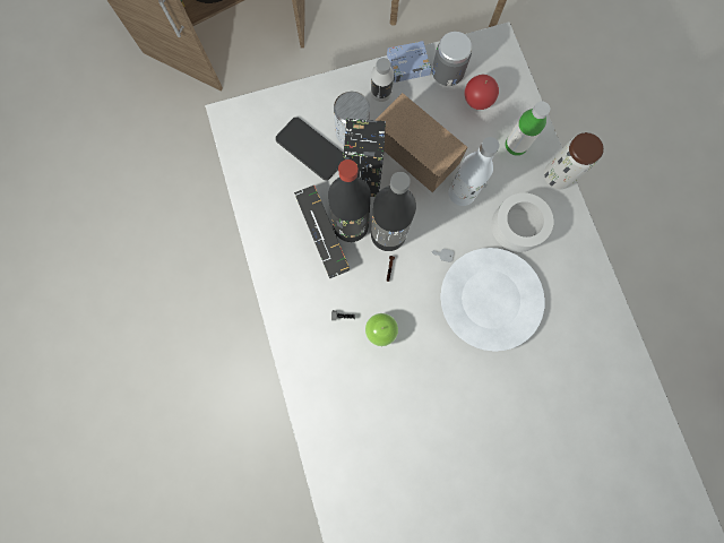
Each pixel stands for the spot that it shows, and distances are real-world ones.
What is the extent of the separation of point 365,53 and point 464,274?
1274 mm

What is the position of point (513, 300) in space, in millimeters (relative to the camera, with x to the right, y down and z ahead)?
(314, 60, 1005)

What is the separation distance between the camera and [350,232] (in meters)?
0.95

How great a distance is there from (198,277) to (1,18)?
1359mm

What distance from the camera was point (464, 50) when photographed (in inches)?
39.94

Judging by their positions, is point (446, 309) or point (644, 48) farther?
point (644, 48)

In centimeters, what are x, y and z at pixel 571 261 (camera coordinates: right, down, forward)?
(44.5, -2.0, 102.6)

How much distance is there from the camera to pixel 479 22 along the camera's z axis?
1951 mm

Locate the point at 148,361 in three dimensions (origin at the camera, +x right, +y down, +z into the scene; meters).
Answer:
(-0.741, 0.312, 1.679)

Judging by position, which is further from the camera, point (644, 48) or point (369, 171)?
point (644, 48)

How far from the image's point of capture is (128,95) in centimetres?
187.6

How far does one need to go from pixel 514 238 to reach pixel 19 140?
187.0 cm

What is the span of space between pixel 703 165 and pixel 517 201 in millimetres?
1308

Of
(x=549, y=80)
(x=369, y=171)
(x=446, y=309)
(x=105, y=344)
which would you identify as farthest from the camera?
(x=549, y=80)

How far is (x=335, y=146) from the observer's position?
41.97 inches

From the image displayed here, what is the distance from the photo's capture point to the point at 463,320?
99.0 cm

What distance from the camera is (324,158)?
3.474ft

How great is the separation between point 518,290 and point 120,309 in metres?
1.38

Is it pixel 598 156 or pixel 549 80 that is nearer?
pixel 598 156

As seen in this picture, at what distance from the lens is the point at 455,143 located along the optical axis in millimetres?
985

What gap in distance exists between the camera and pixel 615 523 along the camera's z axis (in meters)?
0.93

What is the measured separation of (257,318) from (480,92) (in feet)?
3.52

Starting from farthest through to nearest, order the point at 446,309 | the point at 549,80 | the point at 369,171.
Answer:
the point at 549,80 > the point at 446,309 > the point at 369,171
